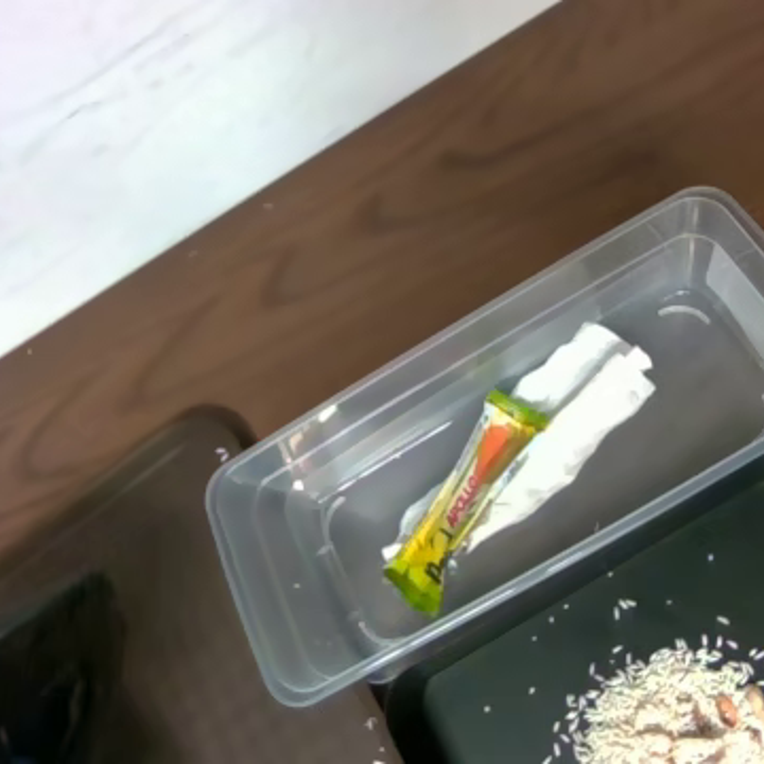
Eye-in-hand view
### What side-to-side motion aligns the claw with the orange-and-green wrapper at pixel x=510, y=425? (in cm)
Right by 3.2 cm.

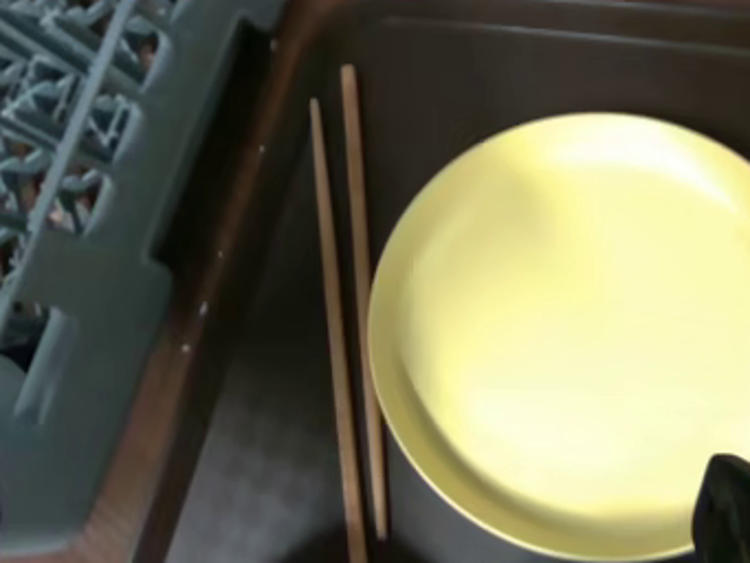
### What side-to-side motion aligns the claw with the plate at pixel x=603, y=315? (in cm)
Right by 11.5 cm.

